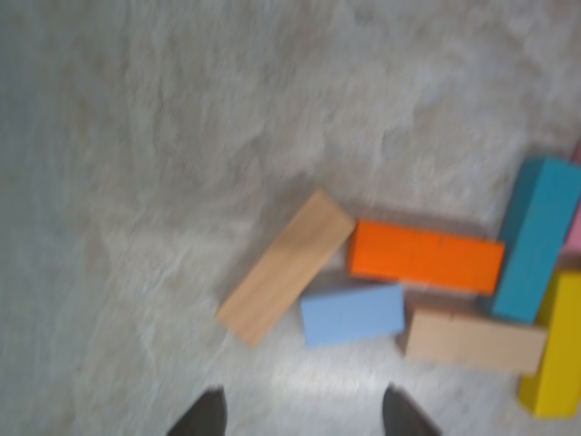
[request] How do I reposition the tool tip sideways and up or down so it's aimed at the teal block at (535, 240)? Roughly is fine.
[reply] Just 13 cm to the right and 2 cm up.
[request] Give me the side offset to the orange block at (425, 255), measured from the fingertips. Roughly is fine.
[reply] Roughly 7 cm to the right.
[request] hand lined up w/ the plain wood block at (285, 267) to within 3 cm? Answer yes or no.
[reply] Yes
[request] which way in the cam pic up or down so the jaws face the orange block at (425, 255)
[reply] Nudge it up.
